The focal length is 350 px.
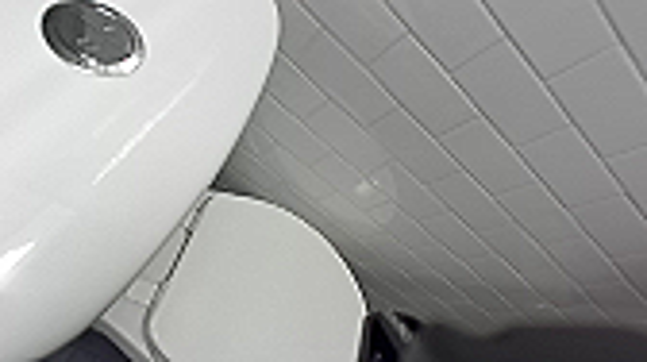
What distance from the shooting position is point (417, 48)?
0.435m

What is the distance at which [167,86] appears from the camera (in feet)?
0.804

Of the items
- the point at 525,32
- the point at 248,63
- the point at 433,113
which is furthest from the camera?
the point at 433,113

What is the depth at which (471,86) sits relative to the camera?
17.66 inches

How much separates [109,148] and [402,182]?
0.494 m

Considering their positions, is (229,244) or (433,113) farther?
(229,244)

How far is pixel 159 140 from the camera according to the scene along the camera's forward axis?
231mm

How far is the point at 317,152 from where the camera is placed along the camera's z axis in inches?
24.86

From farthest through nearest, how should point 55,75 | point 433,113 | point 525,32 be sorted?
point 433,113, point 525,32, point 55,75

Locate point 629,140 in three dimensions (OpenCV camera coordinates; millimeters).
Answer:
(393, -63, 432)

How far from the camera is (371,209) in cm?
70.5

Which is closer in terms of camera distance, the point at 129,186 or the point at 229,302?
the point at 129,186

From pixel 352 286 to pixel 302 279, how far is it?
12.9cm

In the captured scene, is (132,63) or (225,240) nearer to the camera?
(132,63)

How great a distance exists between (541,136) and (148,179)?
19.06 inches

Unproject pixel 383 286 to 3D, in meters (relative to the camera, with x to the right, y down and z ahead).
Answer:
(0.176, 0.263, 0.942)

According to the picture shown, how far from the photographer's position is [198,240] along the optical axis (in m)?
0.597

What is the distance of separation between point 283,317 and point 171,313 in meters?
0.201

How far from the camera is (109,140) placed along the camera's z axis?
21.3cm

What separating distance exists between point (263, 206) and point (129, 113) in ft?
1.597

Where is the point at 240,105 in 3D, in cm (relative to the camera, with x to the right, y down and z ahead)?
(-6.4, -7.0, 28.5)

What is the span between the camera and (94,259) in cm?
19.9

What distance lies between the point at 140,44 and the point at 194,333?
446mm
